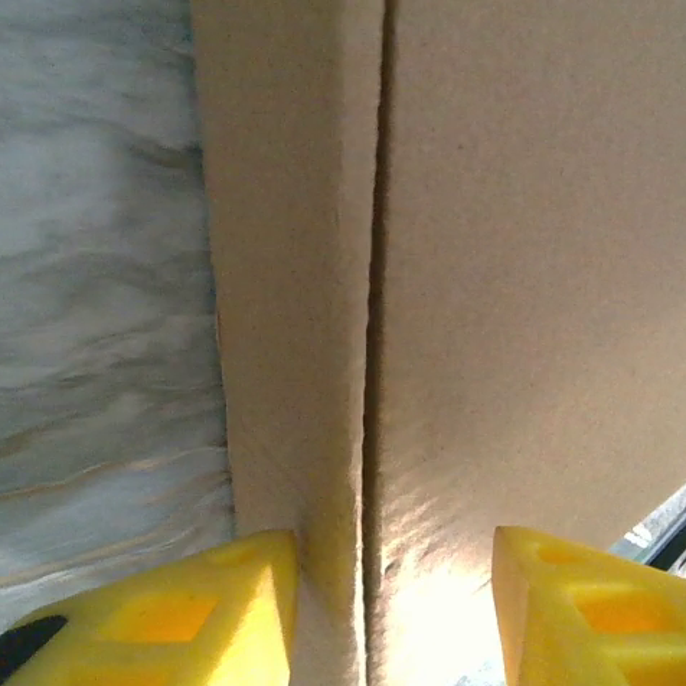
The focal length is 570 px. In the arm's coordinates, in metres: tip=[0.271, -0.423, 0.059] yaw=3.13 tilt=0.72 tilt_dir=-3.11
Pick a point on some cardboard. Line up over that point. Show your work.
Cardboard: pixel (519, 231)
Where the gripper would land: (392, 559)
Error right in the picture ≈ 0.026 m
Error up in the picture ≈ 0.050 m
Picture right, in the arm's axes = (cos(yaw), sin(yaw)) = (cos(3.13), sin(3.13)) = (-1.000, 0.012)
Picture up, in the arm's axes = (-sin(yaw), cos(yaw)) = (-0.012, -1.000)
Move = error right * picture right + error up * picture up = 0.026 * (-1.000, 0.012) + 0.050 * (-0.012, -1.000) = (-0.027, -0.050) m
Target = tip + move = (0.271, -0.423) + (-0.027, -0.050) = (0.244, -0.473) m
Distance to move = sqrt((-0.027)^2 + (-0.050)^2) = 0.057 m
Lined up before the move (within 0.02 m)? 0.057 >= 0.02, so no
